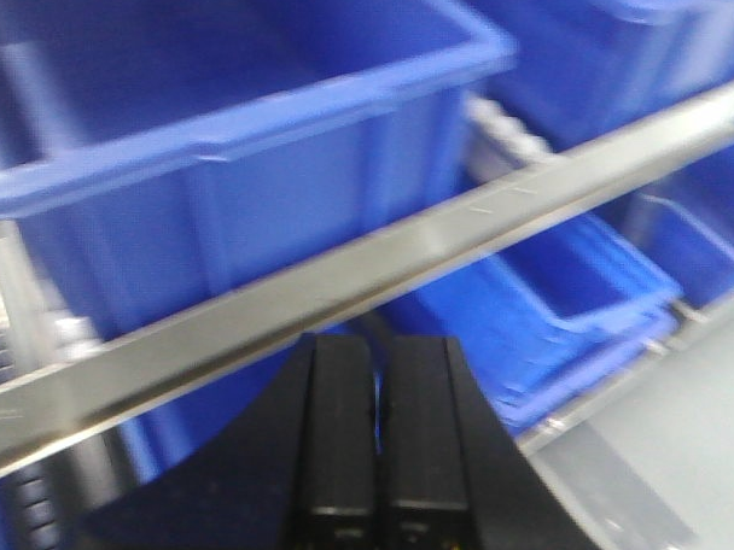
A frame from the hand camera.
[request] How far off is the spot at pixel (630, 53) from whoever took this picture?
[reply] Approx. 21.7 in
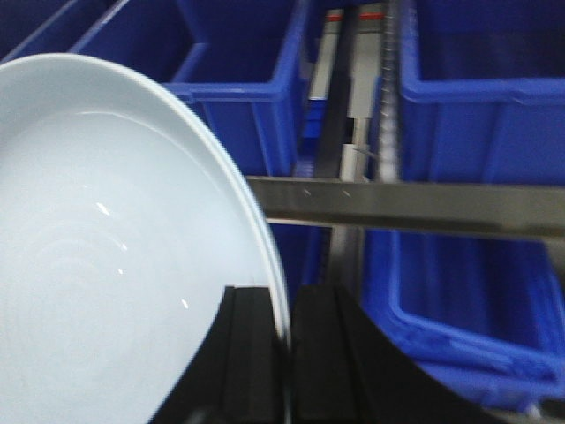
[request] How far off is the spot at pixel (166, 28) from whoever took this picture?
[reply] Approx. 36.7 in
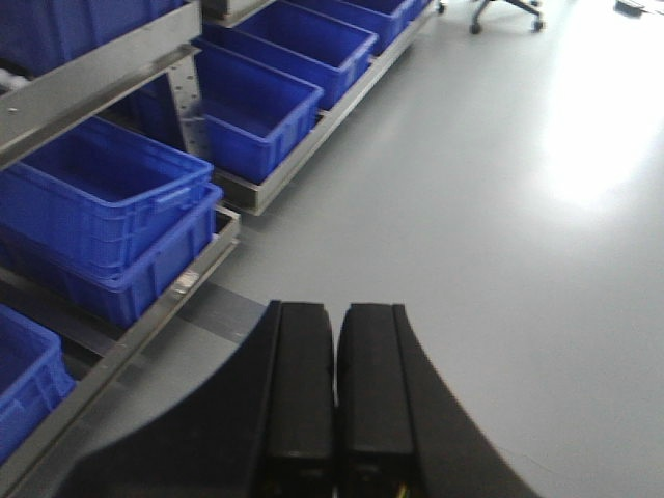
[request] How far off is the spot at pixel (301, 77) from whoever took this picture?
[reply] Approx. 67.7 in
